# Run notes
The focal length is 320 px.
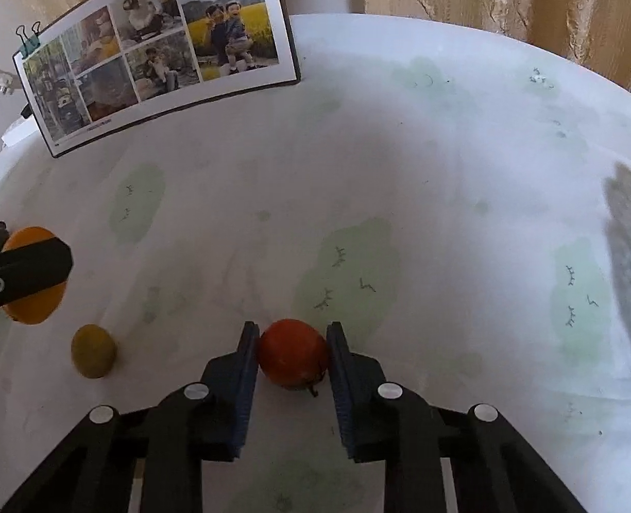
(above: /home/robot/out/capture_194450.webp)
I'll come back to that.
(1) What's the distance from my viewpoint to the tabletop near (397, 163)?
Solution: 0.174 m
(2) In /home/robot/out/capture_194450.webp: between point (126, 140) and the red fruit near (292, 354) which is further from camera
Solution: point (126, 140)
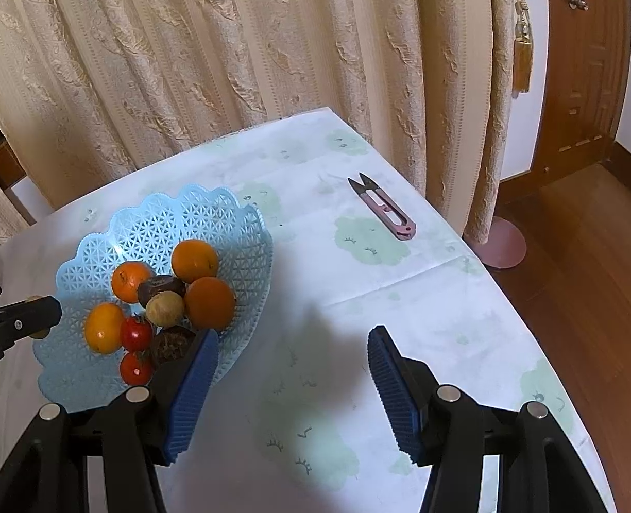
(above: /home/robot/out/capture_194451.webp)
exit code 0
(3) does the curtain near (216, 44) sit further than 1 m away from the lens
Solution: nope
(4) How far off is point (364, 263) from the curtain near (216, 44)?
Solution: 0.489 m
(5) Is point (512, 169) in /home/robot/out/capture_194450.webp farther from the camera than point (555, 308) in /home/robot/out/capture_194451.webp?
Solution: nope
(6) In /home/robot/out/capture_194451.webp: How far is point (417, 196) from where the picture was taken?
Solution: 0.292 m
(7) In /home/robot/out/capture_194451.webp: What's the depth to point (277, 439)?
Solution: 0.167 m
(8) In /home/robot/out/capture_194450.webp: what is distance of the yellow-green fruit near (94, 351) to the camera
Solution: 0.123 m
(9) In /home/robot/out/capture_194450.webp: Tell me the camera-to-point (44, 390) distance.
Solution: 0.129 m
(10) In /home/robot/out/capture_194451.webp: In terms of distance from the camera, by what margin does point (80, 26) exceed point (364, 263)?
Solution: 0.115 m
